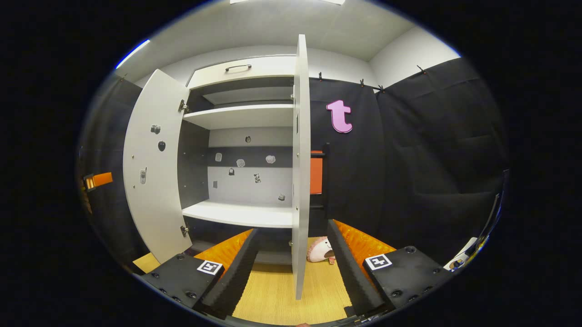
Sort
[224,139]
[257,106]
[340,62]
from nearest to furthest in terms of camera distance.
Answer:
1. [257,106]
2. [224,139]
3. [340,62]

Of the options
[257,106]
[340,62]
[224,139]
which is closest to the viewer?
[257,106]

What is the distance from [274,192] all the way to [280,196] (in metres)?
0.025

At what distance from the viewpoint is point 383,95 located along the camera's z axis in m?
0.615

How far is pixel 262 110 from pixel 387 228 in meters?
0.798

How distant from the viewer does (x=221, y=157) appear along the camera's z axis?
479 millimetres

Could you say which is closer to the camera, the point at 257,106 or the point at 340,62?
the point at 257,106

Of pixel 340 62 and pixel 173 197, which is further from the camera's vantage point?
pixel 340 62

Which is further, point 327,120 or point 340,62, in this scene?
point 340,62

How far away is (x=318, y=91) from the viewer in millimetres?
647

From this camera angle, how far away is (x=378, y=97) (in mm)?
648

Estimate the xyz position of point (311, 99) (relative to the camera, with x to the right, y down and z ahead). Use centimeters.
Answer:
(9.8, -37.9, 64.3)

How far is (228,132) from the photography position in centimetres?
47.6

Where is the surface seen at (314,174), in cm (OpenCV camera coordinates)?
(10.1, 3.9, 64.4)

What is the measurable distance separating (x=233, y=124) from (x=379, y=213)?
31.61 inches

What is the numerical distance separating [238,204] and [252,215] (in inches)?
4.36

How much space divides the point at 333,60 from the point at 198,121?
1227 millimetres

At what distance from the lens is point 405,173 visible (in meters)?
0.522

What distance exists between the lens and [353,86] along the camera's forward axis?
65.1 cm

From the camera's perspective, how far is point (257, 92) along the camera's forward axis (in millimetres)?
396

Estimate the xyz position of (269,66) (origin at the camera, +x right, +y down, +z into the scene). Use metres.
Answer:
(-0.060, -0.304, 0.299)

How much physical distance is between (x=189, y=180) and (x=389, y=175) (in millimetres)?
845

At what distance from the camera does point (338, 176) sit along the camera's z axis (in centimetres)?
63.9
